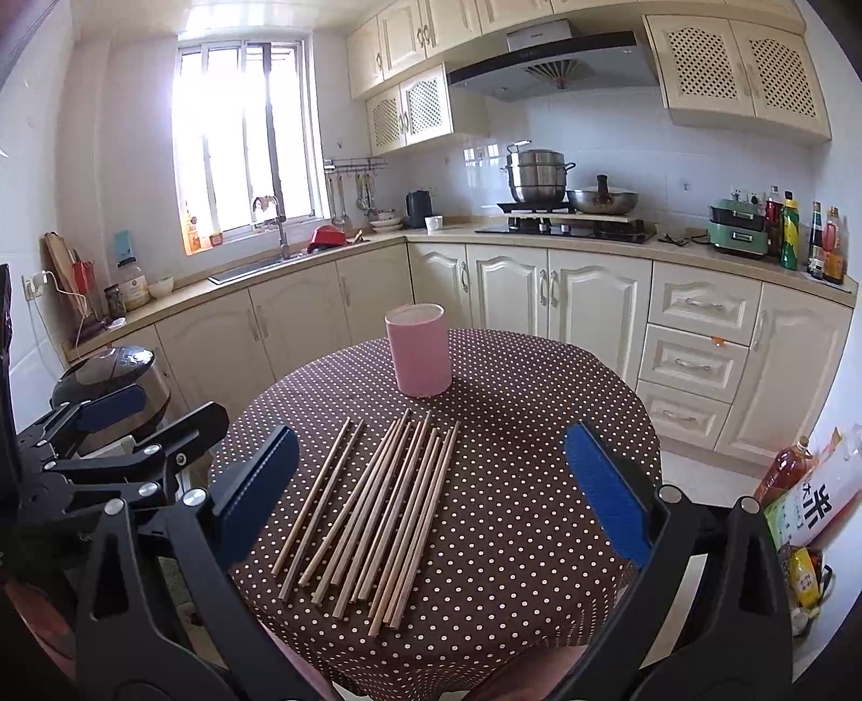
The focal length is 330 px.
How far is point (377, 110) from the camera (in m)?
1.885
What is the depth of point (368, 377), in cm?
52.9
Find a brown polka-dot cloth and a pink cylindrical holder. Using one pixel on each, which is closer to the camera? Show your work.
Brown polka-dot cloth: at (519, 568), depth ≈ 20.9 cm
Pink cylindrical holder: at (417, 329), depth ≈ 42.5 cm
Compare the depths: 20.9 < 42.5
Closer: brown polka-dot cloth
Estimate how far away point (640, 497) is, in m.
0.065
